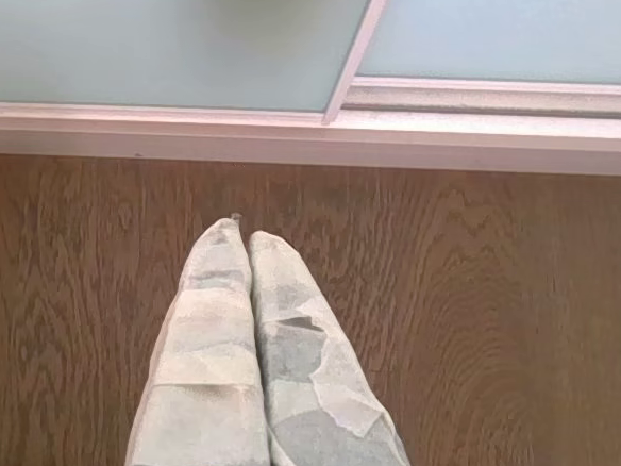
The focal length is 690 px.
The Euclidean distance from the surface at x=50, y=50 to the surface at x=544, y=339 measures 571 mm.
In this image, the depth of the surface at x=572, y=112 is roughly 729 mm.
The depth at the surface at x=474, y=359 is 749 mm.
The camera is separated from the surface at x=544, y=339 by 769 mm.
The distance between the camera and the surface at x=336, y=63 comes out to 619 mm.
The camera sees the surface at x=180, y=240 at a depth of 735 mm.
The surface at x=50, y=50 has a depth from the camera of 573 mm.
